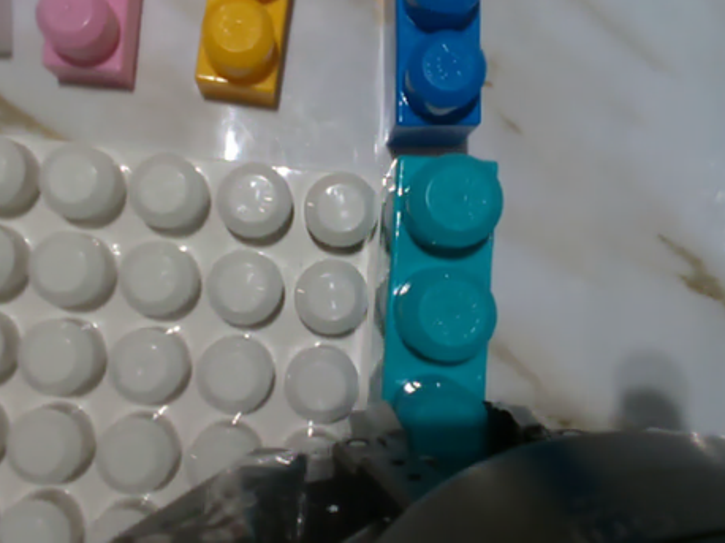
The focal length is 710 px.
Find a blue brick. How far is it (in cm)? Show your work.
Pixel: (439, 53)
Opposite edges: (396, 58), (485, 62)
Size in pixels = √((485 - 396)² + (62 - 58)²) = 89 px
True size ≈ 3.3 cm
Depth = focal length × true size / size in pixels = 710 × 3.3 / 89 = 26.3 cm
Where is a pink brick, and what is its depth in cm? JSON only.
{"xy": [87, 10], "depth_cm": 26.2}
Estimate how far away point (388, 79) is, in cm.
28.7
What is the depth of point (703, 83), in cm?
30.2
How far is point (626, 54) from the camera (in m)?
0.30
